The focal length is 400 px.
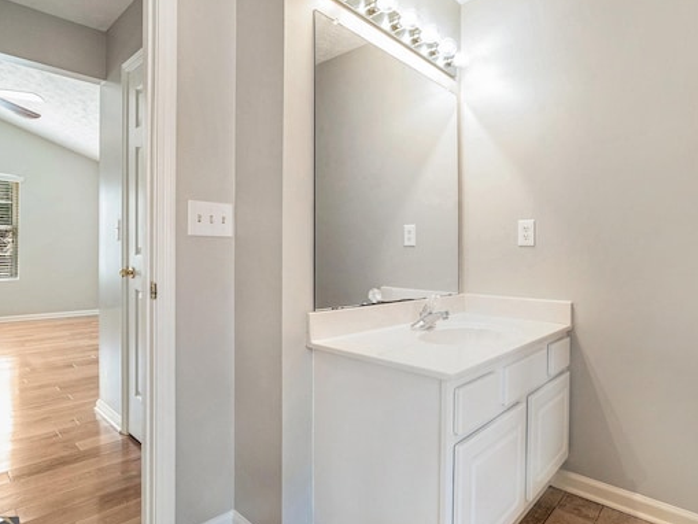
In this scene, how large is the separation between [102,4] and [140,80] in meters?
0.52

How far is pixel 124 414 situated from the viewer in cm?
246

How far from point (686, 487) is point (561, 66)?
1.80 metres

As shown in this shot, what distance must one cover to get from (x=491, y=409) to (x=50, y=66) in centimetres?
303

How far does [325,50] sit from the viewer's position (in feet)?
4.86

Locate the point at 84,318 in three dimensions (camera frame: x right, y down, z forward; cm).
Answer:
(-413, 89, 659)

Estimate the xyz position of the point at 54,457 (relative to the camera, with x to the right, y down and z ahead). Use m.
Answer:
(-1.53, 1.02, 2.22)

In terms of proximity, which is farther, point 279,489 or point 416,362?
point 279,489

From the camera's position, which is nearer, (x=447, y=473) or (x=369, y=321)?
(x=447, y=473)

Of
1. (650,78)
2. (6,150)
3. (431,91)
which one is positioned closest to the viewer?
(650,78)

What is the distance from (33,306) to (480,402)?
23.9 ft

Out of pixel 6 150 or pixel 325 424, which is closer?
pixel 325 424

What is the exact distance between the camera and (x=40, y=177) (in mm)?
6383

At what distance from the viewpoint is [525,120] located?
188 cm

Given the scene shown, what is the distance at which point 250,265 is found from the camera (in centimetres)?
149

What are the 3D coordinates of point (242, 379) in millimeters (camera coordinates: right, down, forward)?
(-397, 439, 1551)

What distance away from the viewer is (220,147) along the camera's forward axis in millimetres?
1540

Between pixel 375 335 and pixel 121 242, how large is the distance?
1748mm

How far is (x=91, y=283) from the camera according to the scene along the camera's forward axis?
6867 millimetres

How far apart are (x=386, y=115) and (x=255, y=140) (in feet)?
2.15

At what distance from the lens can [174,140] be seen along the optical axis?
1411 millimetres

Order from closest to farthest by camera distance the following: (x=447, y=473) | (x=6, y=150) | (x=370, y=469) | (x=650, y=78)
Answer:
(x=447, y=473)
(x=370, y=469)
(x=650, y=78)
(x=6, y=150)

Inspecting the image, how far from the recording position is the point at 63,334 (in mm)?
5332
